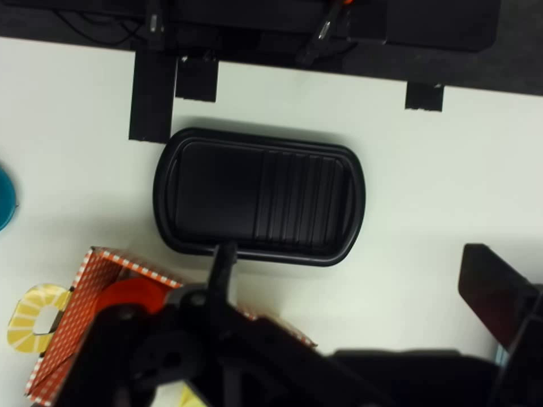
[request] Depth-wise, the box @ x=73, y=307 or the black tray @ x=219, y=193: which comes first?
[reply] the box
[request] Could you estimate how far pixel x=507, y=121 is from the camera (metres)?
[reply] 0.542 m
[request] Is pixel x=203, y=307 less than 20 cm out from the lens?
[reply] yes
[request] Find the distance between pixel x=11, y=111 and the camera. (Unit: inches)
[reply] 19.4 in
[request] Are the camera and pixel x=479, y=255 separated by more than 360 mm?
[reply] no
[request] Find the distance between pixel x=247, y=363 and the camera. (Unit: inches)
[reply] 3.4 in
